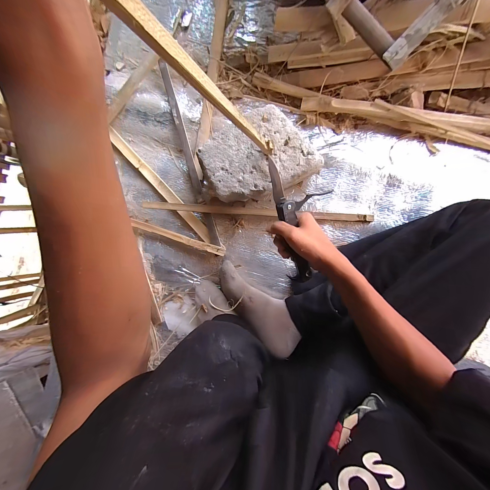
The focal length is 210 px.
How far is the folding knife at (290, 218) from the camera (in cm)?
35.6
